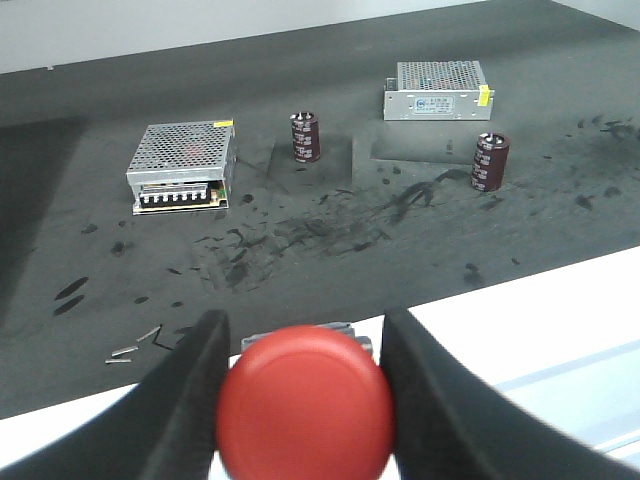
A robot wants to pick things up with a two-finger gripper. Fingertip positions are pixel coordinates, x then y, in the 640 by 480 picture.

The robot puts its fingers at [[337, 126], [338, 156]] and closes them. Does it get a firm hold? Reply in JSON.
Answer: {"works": false, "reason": "misses"}

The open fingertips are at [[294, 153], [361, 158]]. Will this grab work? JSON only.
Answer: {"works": false, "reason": "slips"}

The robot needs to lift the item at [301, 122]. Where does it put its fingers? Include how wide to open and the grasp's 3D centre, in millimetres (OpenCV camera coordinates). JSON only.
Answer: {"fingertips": [[283, 144], [328, 140]], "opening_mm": 50, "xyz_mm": [-2, -84, 554]}

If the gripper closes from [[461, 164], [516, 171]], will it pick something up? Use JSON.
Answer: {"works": true}

